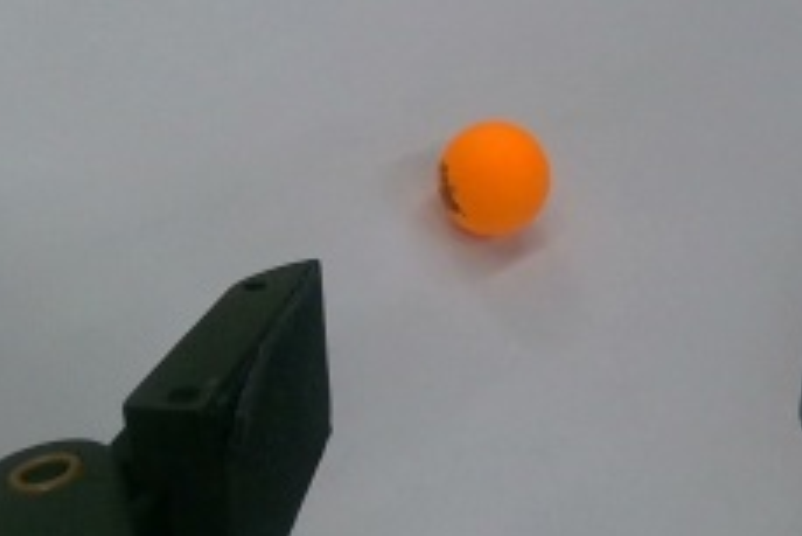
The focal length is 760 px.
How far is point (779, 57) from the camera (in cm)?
39.4
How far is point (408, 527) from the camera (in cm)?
21.8
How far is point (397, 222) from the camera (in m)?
0.278
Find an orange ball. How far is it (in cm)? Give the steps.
Location: (492, 166)
Opposite edges: (495, 120), (495, 236)
Size in pixels = 236 − 120 = 116 px
Real size ≈ 4.0 cm
Depth = focal length × real size ÷ size in pixels = 760 × 4.0 ÷ 116 = 26.2 cm
